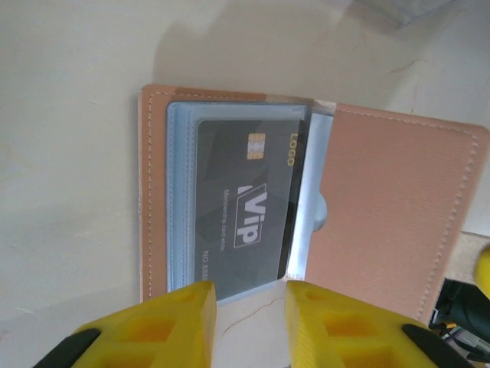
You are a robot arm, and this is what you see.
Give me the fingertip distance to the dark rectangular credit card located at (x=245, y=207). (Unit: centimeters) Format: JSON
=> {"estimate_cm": 4.7}
